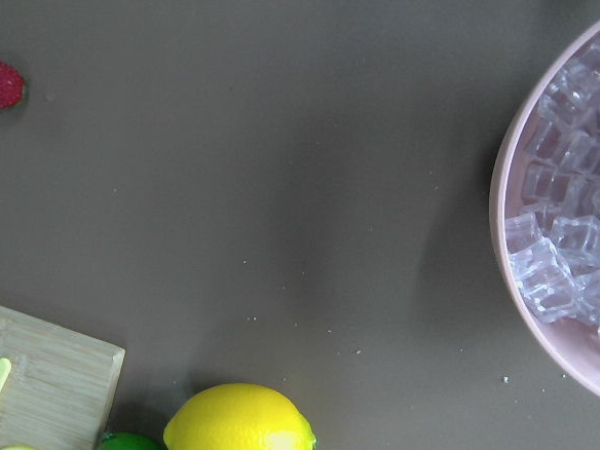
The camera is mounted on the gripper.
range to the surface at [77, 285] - 339 mm
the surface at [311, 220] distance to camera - 318 mm
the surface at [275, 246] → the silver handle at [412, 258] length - not visible
